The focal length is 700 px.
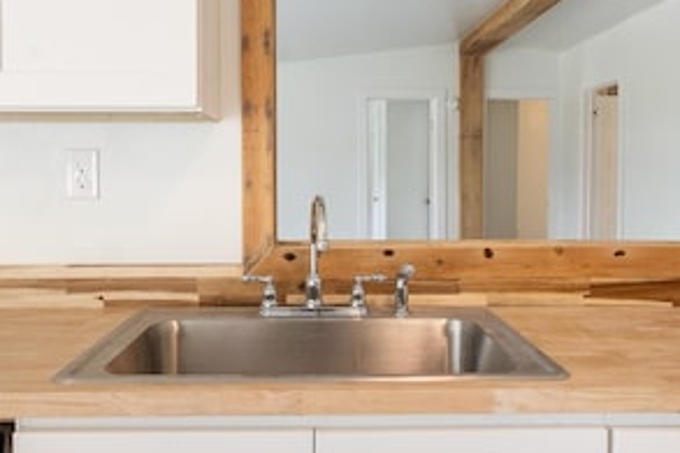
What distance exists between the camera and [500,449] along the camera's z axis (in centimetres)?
106

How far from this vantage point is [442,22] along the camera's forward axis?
4836mm

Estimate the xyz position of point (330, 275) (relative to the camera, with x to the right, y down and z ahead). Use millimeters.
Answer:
(-23, 109, 1643)

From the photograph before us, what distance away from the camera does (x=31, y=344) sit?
1.31 m

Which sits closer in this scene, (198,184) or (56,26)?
(56,26)

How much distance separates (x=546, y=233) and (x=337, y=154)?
2.11 metres

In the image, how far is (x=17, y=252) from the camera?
163cm

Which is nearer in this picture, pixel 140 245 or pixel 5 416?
pixel 5 416

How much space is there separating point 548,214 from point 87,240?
5.21 metres

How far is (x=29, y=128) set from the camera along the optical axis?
5.28 feet

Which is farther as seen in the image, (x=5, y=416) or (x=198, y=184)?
(x=198, y=184)

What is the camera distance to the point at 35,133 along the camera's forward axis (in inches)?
63.3

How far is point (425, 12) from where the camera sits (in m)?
4.55

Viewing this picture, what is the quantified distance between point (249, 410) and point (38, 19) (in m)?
0.82

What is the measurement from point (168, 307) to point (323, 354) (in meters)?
0.38

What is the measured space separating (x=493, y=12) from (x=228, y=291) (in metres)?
3.30

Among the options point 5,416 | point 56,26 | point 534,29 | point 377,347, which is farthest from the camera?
point 534,29

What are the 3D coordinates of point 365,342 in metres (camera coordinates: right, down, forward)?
(0.05, 0.25, 1.57)

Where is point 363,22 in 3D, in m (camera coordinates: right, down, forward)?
(0.15, -1.40, 4.72)

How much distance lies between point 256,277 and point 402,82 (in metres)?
4.48

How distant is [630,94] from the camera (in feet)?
15.3

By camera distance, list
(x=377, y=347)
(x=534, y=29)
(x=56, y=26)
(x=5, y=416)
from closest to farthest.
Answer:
(x=5, y=416), (x=56, y=26), (x=377, y=347), (x=534, y=29)

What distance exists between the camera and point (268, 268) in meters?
1.63
